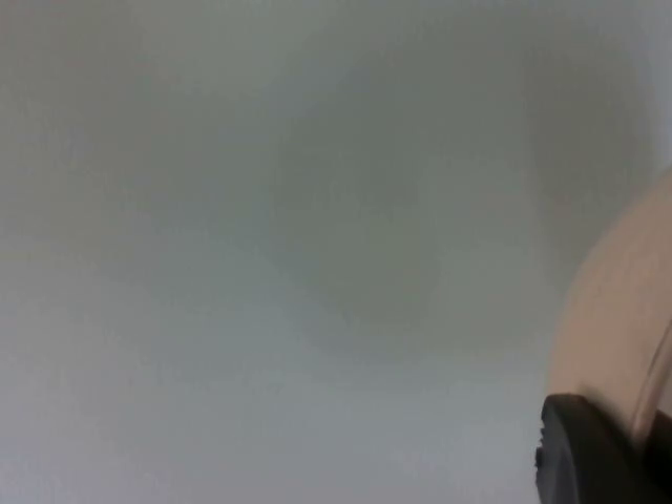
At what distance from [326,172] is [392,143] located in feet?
0.09

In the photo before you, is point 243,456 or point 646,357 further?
point 243,456

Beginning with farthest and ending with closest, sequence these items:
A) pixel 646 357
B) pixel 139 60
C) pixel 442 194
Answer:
pixel 442 194 → pixel 139 60 → pixel 646 357

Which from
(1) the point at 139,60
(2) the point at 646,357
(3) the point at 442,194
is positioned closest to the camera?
(2) the point at 646,357

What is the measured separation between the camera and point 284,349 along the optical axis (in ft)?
0.77

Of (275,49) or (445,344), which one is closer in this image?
(275,49)

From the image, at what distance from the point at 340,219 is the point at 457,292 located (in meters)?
0.05

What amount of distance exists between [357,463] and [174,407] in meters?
0.07

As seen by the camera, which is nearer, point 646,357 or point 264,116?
point 646,357

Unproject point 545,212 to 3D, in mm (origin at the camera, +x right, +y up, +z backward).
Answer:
(76, 19, -241)

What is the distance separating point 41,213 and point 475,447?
17.9 cm

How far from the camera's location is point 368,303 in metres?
0.24

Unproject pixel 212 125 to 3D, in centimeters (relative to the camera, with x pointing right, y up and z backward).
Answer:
(-4.3, 4.7, -22.0)

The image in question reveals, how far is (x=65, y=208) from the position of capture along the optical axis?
21.7 centimetres

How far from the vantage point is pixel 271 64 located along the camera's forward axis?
0.22 m

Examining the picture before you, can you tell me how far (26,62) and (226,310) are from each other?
0.10 meters

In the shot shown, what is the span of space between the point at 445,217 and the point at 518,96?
51mm

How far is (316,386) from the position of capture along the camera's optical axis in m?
0.24

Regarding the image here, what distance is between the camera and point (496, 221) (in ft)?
0.78

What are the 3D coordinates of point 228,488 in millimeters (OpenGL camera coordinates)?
(-41, -83, -239)

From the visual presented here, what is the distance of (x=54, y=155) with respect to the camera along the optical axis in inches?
8.41

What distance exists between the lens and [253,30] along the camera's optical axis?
21.8cm

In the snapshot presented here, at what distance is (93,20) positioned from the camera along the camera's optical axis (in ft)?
0.69
